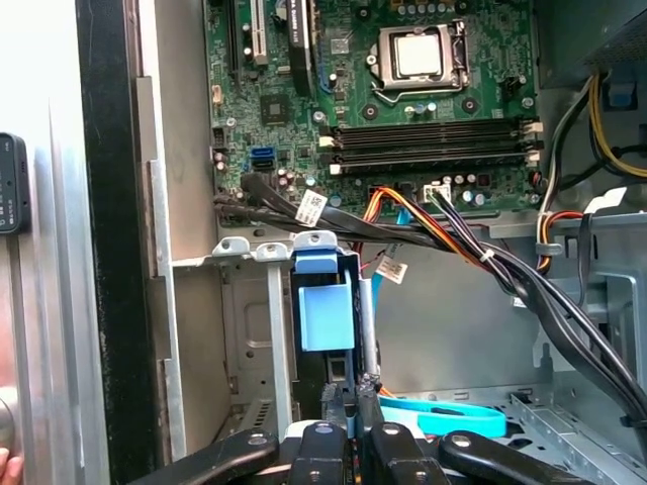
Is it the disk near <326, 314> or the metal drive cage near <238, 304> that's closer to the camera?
disk
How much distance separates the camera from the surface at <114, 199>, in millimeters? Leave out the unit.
144
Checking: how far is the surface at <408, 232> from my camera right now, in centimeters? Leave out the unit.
24.9
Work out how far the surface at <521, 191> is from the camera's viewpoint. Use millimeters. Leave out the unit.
301
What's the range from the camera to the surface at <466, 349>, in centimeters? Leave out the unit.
32.1
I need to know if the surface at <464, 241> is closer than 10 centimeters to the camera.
no
